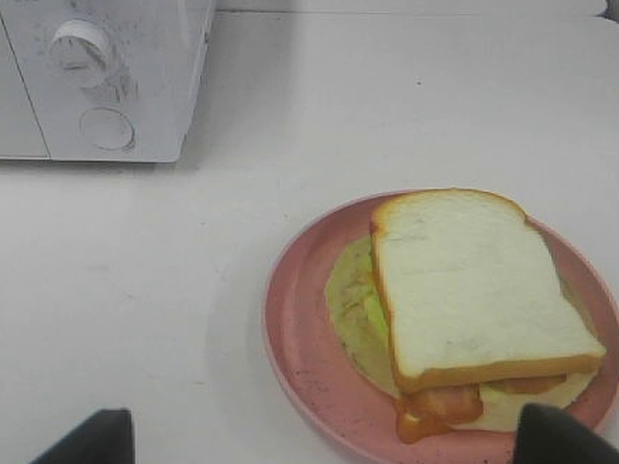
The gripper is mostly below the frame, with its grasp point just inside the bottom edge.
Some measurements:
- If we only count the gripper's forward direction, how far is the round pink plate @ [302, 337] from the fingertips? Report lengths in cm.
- 28.3 centimeters
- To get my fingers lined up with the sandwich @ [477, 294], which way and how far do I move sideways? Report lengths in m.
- right 0.092 meters
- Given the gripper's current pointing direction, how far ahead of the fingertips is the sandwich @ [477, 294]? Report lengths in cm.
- 26.1 centimeters
